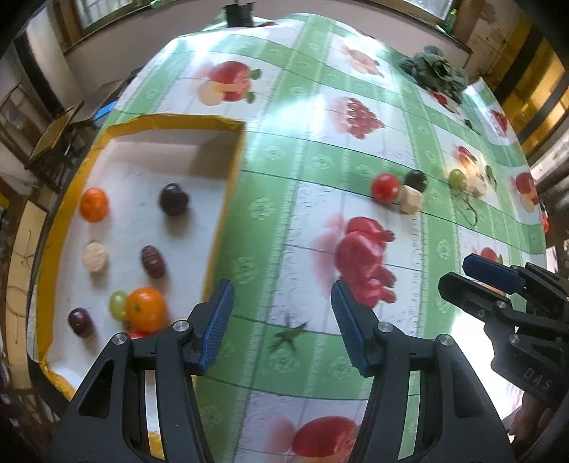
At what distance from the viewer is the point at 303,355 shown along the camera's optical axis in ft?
0.513

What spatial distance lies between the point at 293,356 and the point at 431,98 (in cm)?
51.5

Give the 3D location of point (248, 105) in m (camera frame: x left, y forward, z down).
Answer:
(0.043, 0.246, -0.162)

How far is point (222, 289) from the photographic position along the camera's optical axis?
107 mm

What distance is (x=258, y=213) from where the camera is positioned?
200 millimetres

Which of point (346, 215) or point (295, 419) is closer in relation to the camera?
point (295, 419)

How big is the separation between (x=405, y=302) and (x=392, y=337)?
13.1 centimetres

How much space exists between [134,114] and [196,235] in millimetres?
208

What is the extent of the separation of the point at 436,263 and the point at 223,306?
0.701ft

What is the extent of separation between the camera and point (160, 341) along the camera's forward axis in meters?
0.066

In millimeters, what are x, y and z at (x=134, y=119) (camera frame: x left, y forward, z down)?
(159, 175, -122)

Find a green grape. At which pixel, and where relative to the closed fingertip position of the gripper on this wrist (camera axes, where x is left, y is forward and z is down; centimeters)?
(118, 305), offset (13.6, 0.8, 2.6)

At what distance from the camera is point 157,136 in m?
0.203

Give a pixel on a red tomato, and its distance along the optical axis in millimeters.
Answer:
[386, 187], 192 millimeters

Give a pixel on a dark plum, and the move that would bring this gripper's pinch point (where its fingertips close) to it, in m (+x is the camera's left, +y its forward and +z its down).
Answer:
(173, 198), offset (0.094, 0.042, -0.064)

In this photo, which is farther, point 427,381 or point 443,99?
point 443,99

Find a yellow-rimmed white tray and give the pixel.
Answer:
(71, 199)

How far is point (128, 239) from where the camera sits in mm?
176

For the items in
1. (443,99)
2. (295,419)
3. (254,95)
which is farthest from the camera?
(443,99)

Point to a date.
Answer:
(154, 262)

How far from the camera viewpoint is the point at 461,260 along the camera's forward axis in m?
0.193

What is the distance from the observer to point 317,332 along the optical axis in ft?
0.538
